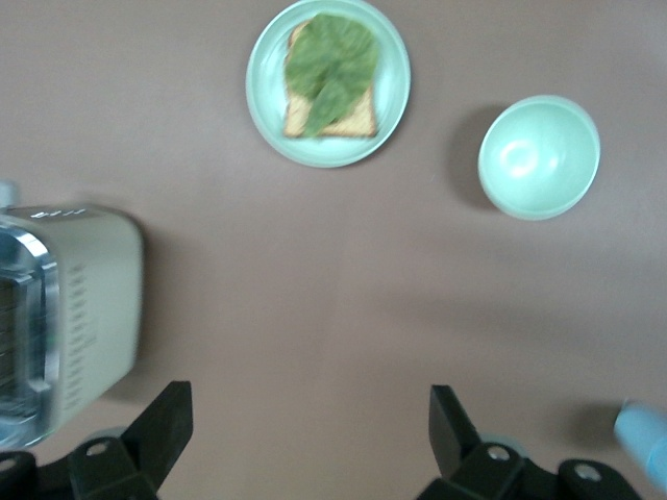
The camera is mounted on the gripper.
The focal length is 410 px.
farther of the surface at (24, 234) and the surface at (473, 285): The surface at (473, 285)
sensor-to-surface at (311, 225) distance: 54.5 cm
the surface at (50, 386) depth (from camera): 41.6 cm
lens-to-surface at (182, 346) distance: 58.8 cm
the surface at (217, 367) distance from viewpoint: 58.9 cm
